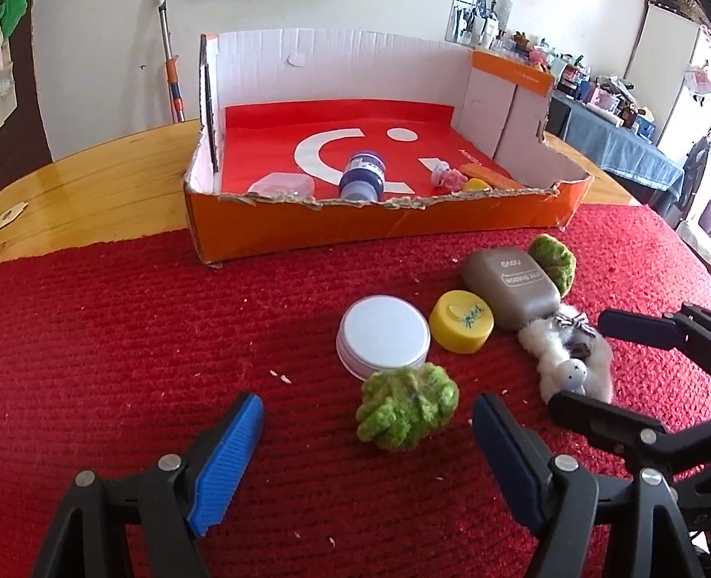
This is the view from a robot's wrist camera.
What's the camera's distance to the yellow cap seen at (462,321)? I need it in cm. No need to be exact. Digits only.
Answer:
14
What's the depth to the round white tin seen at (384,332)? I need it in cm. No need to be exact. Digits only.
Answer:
13
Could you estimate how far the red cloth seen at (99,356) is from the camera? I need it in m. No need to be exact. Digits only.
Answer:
0.12
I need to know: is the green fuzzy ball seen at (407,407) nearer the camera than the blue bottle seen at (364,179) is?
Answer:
yes
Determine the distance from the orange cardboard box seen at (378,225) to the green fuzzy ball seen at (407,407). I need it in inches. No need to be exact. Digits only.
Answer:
4
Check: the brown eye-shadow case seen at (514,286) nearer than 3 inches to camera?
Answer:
no
